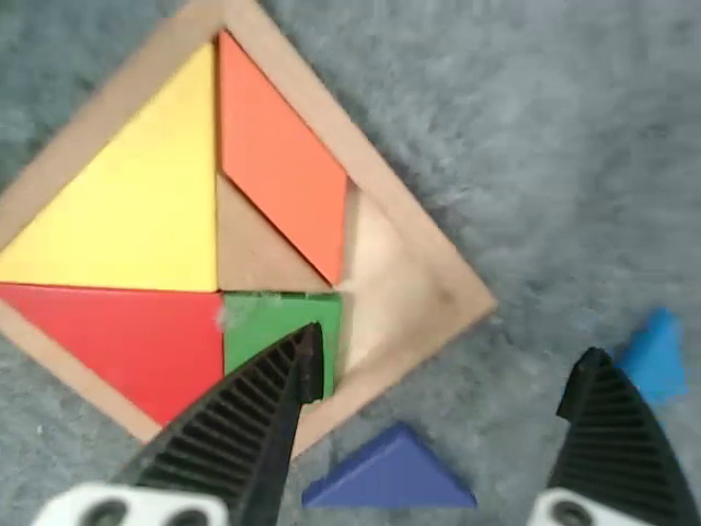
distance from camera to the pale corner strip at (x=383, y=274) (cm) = 17.0
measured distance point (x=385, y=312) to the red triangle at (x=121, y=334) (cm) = 8.8
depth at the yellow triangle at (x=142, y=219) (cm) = 15.5
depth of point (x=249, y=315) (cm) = 16.5
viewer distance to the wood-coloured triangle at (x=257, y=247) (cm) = 16.2
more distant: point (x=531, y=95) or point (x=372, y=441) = point (x=372, y=441)
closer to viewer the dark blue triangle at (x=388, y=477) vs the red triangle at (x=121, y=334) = red triangle
